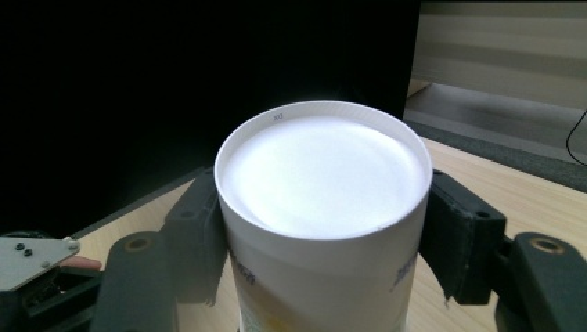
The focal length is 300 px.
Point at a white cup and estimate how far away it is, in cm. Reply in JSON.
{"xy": [321, 172], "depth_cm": 8.0}
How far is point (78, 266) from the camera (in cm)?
25.8
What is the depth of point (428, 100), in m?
2.01
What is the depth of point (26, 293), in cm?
21.0
